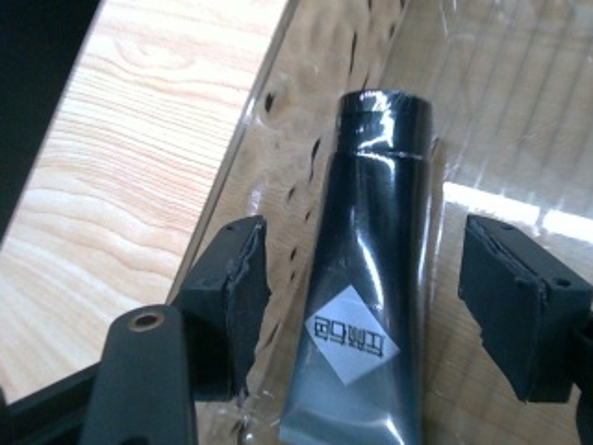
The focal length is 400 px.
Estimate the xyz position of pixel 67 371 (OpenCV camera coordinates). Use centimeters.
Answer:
(-13.6, 8.9, 25.1)

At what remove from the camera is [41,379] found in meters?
0.260

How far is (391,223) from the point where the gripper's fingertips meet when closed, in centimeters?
3.2

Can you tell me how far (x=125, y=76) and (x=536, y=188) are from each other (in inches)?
9.87

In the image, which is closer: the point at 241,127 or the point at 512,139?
the point at 241,127

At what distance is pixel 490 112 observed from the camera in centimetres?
16.0

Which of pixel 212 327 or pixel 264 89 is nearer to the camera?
pixel 212 327

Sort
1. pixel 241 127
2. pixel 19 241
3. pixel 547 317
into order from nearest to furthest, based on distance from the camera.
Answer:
pixel 547 317 → pixel 241 127 → pixel 19 241

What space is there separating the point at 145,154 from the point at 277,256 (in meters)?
0.132

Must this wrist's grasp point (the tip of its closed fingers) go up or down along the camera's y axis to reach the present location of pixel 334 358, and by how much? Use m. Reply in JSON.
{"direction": "down", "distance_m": 0.042}

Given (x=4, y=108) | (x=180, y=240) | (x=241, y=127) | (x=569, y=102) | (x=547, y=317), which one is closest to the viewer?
(x=547, y=317)

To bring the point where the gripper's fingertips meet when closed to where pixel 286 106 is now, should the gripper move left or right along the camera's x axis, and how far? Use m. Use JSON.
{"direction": "left", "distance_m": 0.021}

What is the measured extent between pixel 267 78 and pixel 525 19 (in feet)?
0.379

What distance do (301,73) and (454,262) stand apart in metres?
0.094

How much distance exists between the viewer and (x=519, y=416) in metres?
0.139

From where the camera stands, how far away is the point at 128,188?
252 mm

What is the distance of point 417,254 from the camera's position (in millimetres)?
135

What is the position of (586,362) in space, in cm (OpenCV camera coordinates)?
(4.9, 2.4, 6.4)

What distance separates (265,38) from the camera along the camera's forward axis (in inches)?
8.73

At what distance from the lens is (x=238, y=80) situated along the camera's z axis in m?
0.226

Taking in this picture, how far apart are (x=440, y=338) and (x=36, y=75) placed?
1066 millimetres

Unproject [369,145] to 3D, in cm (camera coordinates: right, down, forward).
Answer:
(2.6, -2.7, 14.2)

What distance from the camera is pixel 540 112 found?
0.494 feet

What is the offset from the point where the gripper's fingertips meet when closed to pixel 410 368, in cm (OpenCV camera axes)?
(1.8, 4.0, 1.4)

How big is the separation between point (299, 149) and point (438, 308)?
84 mm

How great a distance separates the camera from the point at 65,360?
0.253 metres

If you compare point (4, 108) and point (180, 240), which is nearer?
point (180, 240)
